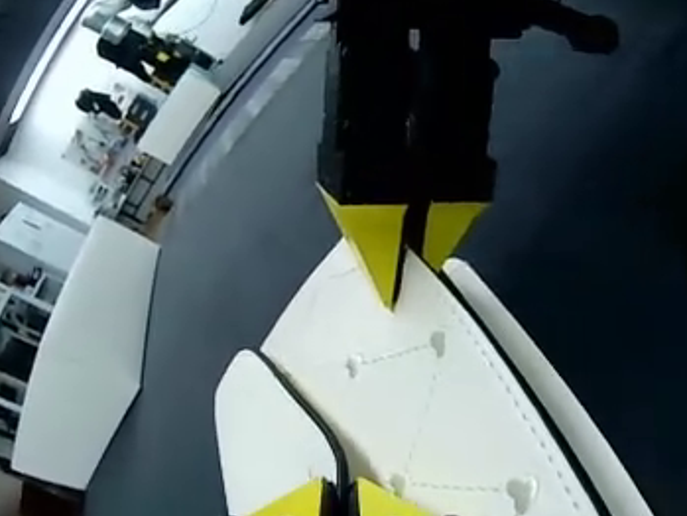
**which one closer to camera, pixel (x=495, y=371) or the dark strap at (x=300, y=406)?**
pixel (x=495, y=371)

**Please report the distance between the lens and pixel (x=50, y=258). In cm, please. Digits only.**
385.0

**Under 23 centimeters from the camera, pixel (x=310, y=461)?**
Yes

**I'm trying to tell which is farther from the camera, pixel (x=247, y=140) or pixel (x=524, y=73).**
pixel (x=247, y=140)

